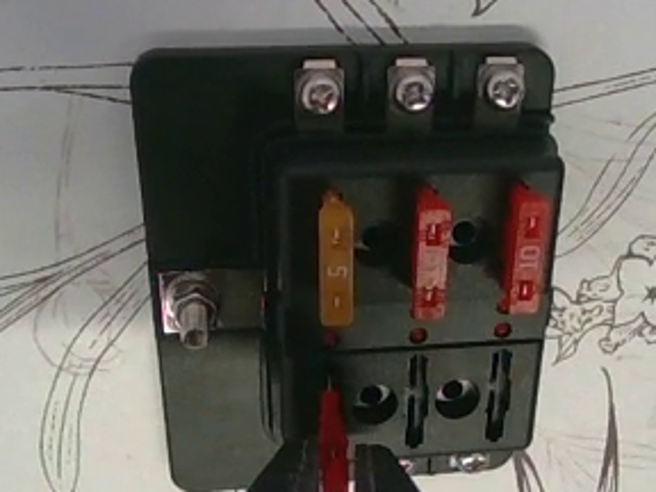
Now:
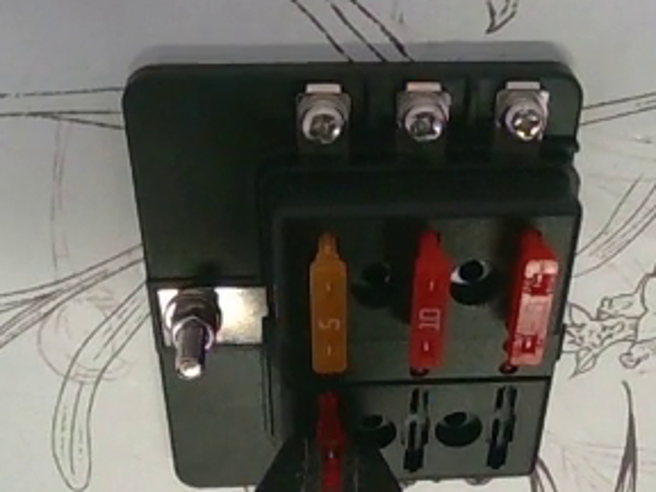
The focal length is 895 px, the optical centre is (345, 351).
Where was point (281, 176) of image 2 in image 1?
[288, 138]
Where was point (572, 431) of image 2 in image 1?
[557, 423]
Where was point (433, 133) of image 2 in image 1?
[423, 102]
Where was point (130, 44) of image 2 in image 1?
[144, 21]
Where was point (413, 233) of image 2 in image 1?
[411, 188]
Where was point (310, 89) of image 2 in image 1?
[308, 65]
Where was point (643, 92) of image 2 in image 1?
[611, 75]
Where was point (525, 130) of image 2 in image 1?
[505, 99]
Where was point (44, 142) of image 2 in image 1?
[55, 117]
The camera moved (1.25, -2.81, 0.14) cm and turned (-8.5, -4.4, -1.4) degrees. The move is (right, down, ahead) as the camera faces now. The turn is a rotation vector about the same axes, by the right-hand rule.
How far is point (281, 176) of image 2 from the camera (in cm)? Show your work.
Same point in image 1: (288, 138)
Lens distortion: small
Corrected for the turn = (288, 138) rotated by (8.5, 4.4, 1.4) degrees = (363, -9)
Parallax in y = -9 - 176 = -185 px
Pixels from centre = -9 - 351 = -360 px
Depth = (focal length * move down - pixels from centre * move ahead) / parallax = (895 * (-2.81) - (-360) * 0.14) / (-185) = (-2514.95 - (-50.4)) / (-185) = -2464.55 / (-185) = 13.3 cm
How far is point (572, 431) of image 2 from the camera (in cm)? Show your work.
Same point in image 1: (557, 423)
Lens distortion: small
Corrected for the turn = (557, 423) rotated by (8.5, 4.4, 1.4) degrees = (631, 296)
Parallax in y = 296 - 431 = -135 px
Pixels from centre = 296 - 351 = -55 px
Depth = (focal length * move down - pixels from centre * move ahead) / parallax = (895 * (-2.81) - (-55) * 0.14) / (-135) = (-2514.95 - (-7.7)) / (-135) = -2507.25 / (-135) = 18.6 cm
